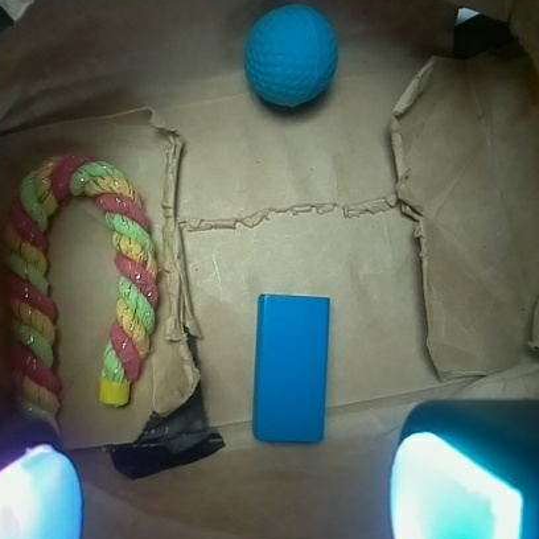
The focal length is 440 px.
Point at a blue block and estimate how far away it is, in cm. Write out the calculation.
Position in the image: (291, 356)
Edges: (288, 442), (294, 296)
Apparent span = sqrt((294 - 288)^2 + (442 - 296)^2) = 146 px
True span: about 5.9 cm
Depth = focal length * true span / apparent span = 440 * 5.9 / 146 = 17.8 cm
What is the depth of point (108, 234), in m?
0.195
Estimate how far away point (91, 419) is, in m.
0.187
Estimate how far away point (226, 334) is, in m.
0.193
